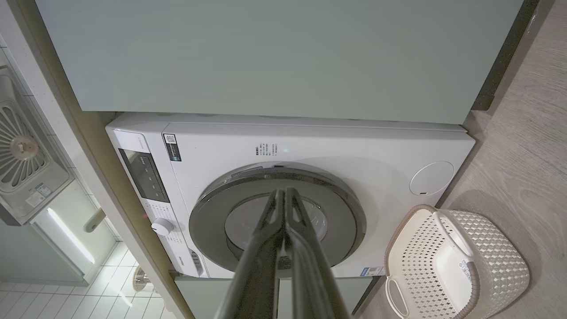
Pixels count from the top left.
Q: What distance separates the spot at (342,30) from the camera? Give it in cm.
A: 35.8
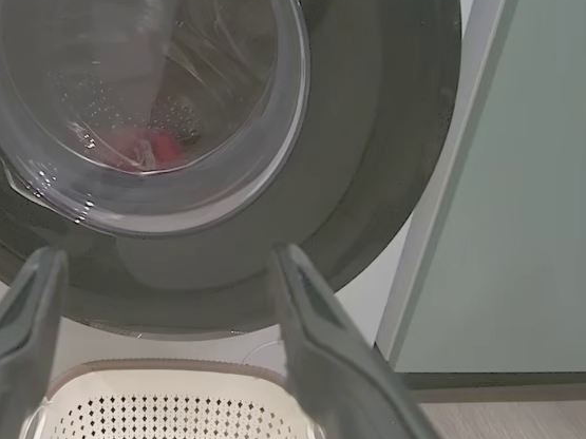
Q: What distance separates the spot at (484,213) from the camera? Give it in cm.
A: 62.3
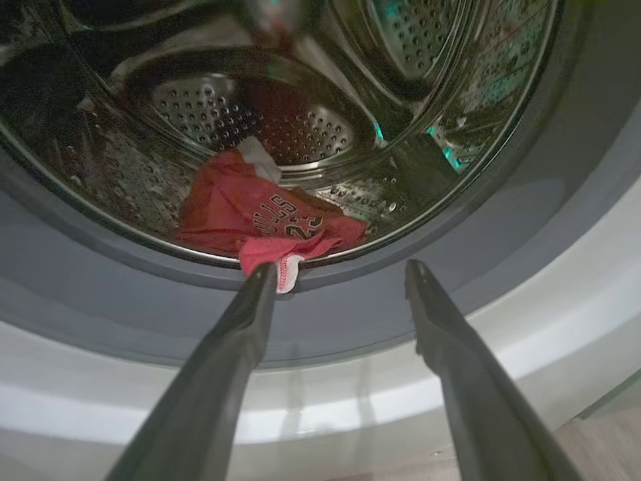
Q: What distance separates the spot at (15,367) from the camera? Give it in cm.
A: 19.9
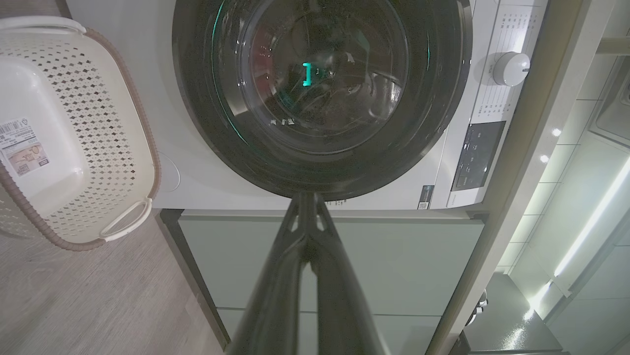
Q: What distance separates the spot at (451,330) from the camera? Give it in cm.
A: 77.7
